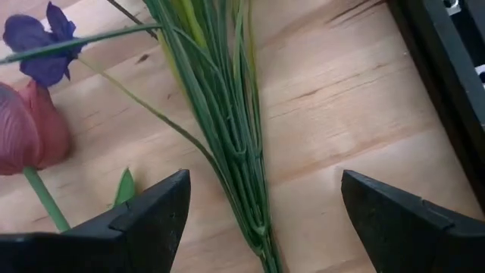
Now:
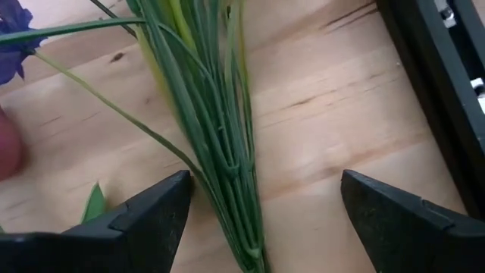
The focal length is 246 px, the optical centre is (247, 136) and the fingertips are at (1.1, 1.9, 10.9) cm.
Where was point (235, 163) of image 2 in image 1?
[242, 150]
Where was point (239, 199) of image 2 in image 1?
[247, 183]
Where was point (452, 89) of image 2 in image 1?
[455, 77]
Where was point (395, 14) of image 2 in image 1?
[401, 4]
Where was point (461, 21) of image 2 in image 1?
[466, 7]
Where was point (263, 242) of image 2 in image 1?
[269, 222]
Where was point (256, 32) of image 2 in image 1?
[265, 29]
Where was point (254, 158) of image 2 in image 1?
[262, 146]
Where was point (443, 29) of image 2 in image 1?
[446, 16]
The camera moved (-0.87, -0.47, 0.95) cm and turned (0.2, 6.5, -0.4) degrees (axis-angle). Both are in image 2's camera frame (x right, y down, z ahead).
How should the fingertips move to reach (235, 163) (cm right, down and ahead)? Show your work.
In image 1: (242, 150)
Lens distortion: small
Corrected for the turn = (242, 150) rotated by (-0.2, -6.5, 0.4) degrees = (214, 151)
Shift in x = 214 − 235 = -21 px
Pixels from centre = 214 − 247 = -33 px
Depth = (focal length × move right − pixels from centre × move ahead) ÷ shift = (246 × (-0.87) − (-33) × 0.95) ÷ (-21) = (-214.02 − (-31.35)) ÷ (-21) = -182.67 ÷ (-21) = 8.7 cm
Right of the camera = (x − centre x) × depth ÷ focal length = (235 − 247) × 8.7 ÷ 246 = -0.4 cm
Down from the camera = (y − centre y) × depth ÷ focal length = (163 − 136) × 8.7 ÷ 246 = 1.0 cm
Offset = (right, down, depth) − fingertips = (-0.4, 1.0, 8.7) − (1.1, 1.9, 10.9) = (-1.5, -0.9, -2.2) cm
Between the fingers? maybe
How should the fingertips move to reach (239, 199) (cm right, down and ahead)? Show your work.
In image 1: (247, 183)
Lens distortion: small
Corrected for the turn = (247, 183) rotated by (-0.2, -6.5, 0.4) degrees = (219, 184)
Shift in x = 219 − 239 = -20 px
Pixels from centre = 219 − 247 = -28 px
Depth = (focal length × move right − pixels from centre × move ahead) ÷ shift = (246 × (-0.87) − (-28) × 0.95) ÷ (-20) = (-214.02 − (-26.6)) ÷ (-20) = -187.42 ÷ (-20) = 9.4 cm
Right of the camera = (x − centre x) × depth ÷ focal length = (239 − 247) × 9.4 ÷ 246 = -0.3 cm
Down from the camera = (y − centre y) × depth ÷ focal length = (199 − 136) × 9.4 ÷ 246 = 2.4 cm
Offset = (right, down, depth) − fingertips = (-0.3, 2.4, 9.4) − (1.1, 1.9, 10.9) = (-1.4, 0.5, -1.5) cm
Between the fingers? yes
